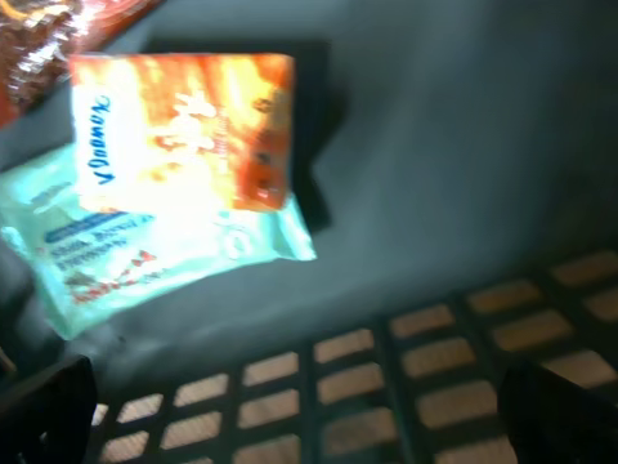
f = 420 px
Say the depth of the point at (40, 183). No need to be exact.
It's about 172 mm away.

Say the depth of the point at (287, 400). No need to be exact.
It's about 176 mm away.

Say the depth of the point at (112, 157). No need to be exact.
It's about 138 mm away.

Say the depth of the point at (607, 429). No need to be exact.
It's about 67 mm away.

Say the depth of the point at (52, 178). No need to be exact.
It's about 171 mm away.

Say the depth of the point at (222, 147). No need to be exact.
It's about 138 mm away.

Need depth of the point at (337, 240) from the camera. No need to be exact.
That's 197 mm.

